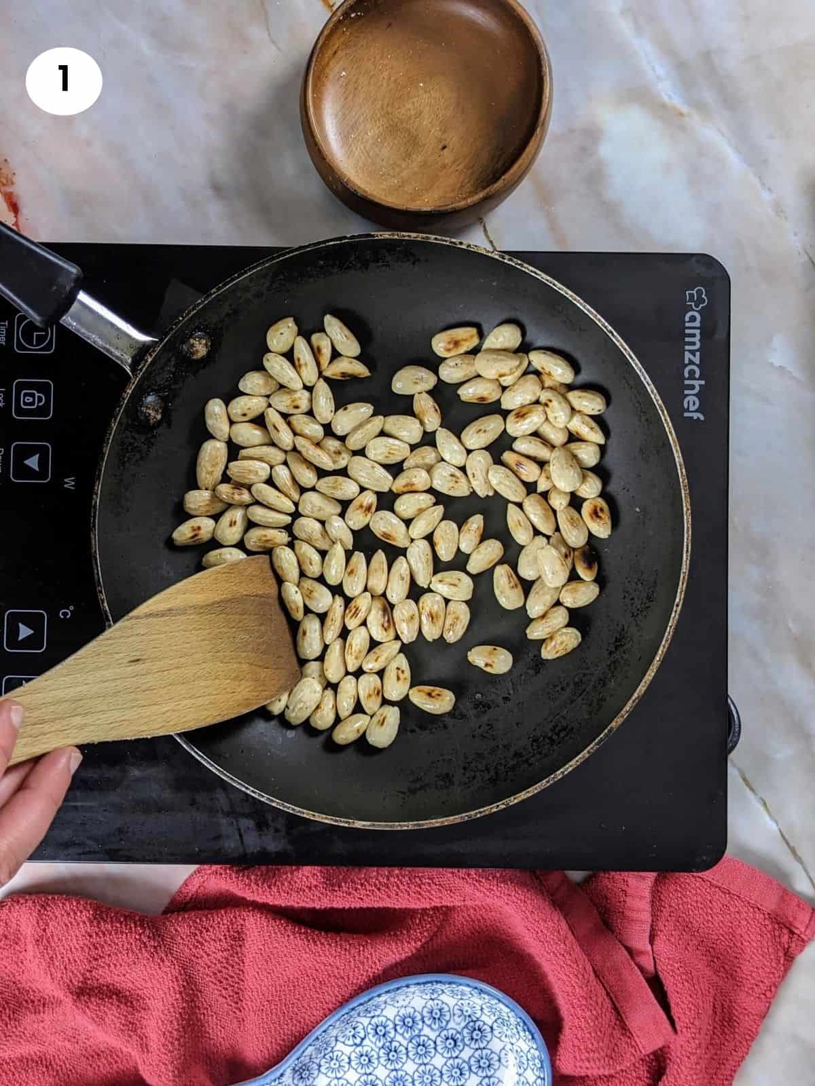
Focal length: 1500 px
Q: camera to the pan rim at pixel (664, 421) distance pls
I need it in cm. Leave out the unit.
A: 66.8
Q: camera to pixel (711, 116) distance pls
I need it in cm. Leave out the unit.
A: 74.7
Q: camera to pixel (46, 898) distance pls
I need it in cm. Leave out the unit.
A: 75.0
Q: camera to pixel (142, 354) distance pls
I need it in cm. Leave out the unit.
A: 67.0
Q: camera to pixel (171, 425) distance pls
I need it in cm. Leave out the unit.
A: 68.6
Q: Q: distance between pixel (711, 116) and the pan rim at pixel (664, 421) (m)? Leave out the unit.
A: 0.182
